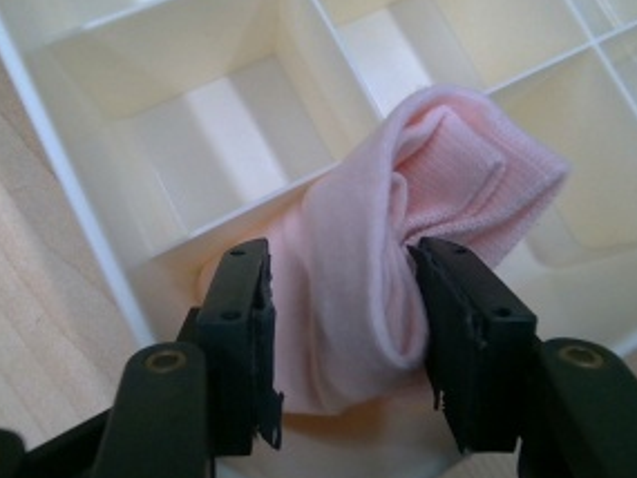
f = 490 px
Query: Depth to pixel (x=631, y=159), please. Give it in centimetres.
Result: Roughly 13.6cm.
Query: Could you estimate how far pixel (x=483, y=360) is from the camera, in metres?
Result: Roughly 0.068m.
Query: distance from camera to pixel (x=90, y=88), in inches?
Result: Roughly 5.3in.
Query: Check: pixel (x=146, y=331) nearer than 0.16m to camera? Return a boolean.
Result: True
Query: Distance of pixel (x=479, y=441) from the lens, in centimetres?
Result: Roughly 7.2cm.
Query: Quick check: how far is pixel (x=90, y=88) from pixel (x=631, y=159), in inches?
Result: Roughly 6.0in.
